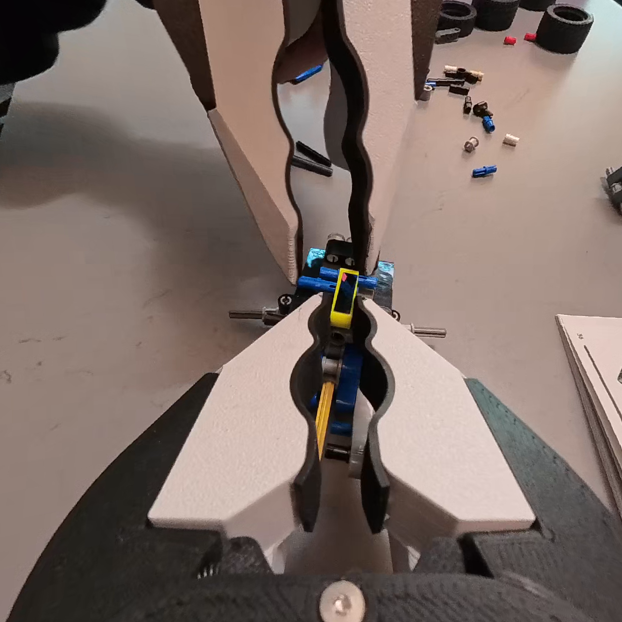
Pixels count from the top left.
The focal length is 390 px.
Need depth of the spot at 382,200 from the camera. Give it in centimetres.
14.7 centimetres
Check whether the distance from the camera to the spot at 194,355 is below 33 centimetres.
Yep
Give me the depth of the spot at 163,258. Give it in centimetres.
22.4 centimetres
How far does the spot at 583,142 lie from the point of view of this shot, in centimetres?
28.1 centimetres
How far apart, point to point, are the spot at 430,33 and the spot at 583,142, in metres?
0.216 metres
